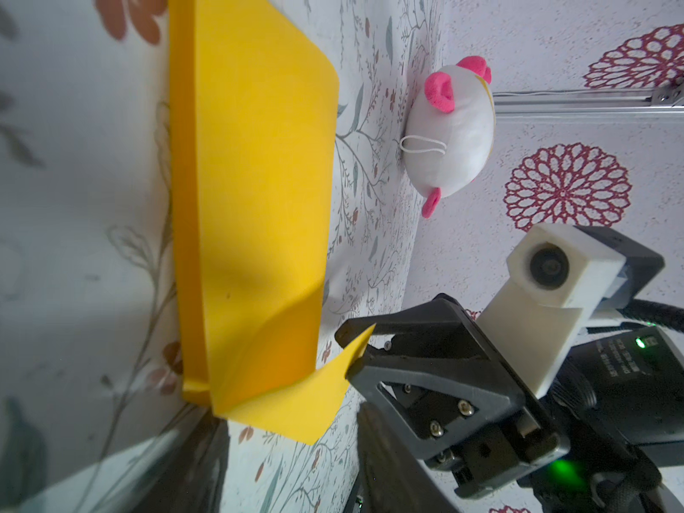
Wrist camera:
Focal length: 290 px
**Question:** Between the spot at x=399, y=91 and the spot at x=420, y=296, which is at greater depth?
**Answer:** The spot at x=420, y=296 is further away.

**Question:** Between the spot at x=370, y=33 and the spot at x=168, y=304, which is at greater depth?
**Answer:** The spot at x=370, y=33 is further away.

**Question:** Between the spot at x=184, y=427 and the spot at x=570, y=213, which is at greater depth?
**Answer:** The spot at x=570, y=213 is further away.

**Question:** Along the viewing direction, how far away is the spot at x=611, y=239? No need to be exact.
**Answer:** That's 16 centimeters.

